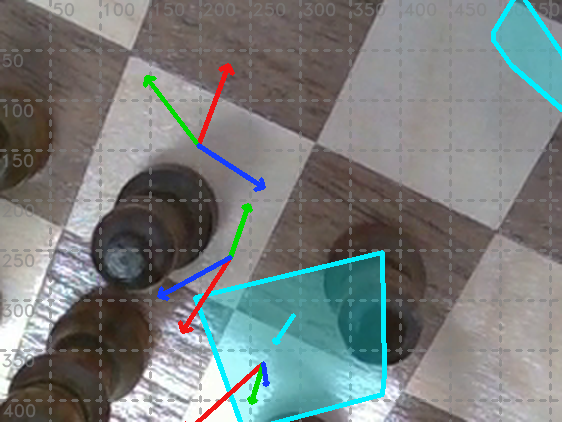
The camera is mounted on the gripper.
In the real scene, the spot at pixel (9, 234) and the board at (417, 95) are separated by 2.7 in, point to point.
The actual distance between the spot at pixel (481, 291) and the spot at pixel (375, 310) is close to 1.3 in.
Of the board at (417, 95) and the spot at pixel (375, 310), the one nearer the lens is the spot at pixel (375, 310).
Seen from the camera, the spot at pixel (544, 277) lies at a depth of 4.8 in.
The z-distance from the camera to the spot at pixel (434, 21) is 4.5 in.
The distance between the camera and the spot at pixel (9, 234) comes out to 5.0 in.
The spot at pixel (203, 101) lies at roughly 4.7 in from the camera.
